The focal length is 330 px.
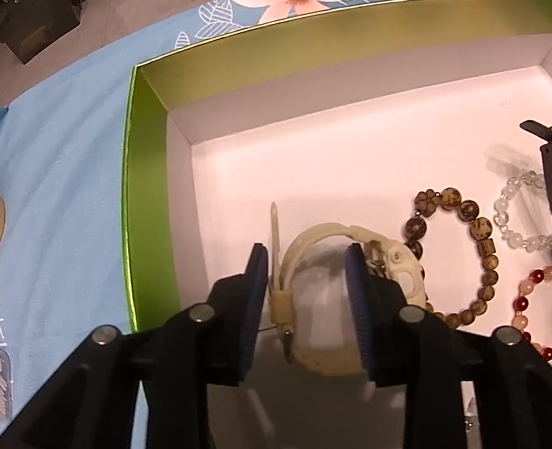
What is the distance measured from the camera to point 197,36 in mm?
233

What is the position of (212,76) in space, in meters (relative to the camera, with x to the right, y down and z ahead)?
(-0.031, -0.068, 0.141)

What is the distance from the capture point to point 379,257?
4.80 inches

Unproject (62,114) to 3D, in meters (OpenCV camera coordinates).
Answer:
(-0.189, -0.085, 0.228)

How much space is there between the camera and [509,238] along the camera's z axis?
143mm

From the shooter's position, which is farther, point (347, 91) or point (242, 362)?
point (347, 91)

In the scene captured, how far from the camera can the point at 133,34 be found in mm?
243

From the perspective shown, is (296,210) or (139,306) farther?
(296,210)

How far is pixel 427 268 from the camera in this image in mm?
148

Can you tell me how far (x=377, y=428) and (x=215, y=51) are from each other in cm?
18.9

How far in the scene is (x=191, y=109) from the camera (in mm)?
159

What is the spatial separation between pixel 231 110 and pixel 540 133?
16.6 centimetres

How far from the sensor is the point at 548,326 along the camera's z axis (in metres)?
0.124

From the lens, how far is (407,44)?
0.140 m

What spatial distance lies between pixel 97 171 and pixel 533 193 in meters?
0.281

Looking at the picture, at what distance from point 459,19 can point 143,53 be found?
0.242m

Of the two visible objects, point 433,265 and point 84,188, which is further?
point 84,188

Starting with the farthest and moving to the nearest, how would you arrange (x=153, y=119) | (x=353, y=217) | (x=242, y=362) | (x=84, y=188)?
1. (x=84, y=188)
2. (x=353, y=217)
3. (x=153, y=119)
4. (x=242, y=362)

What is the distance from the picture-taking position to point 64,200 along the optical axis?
19.9 centimetres

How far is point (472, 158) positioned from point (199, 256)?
0.159 meters

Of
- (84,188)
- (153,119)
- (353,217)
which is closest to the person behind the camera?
(153,119)

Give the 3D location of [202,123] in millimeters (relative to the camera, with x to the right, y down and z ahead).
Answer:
(-42, -55, 172)

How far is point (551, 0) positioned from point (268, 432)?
290 millimetres
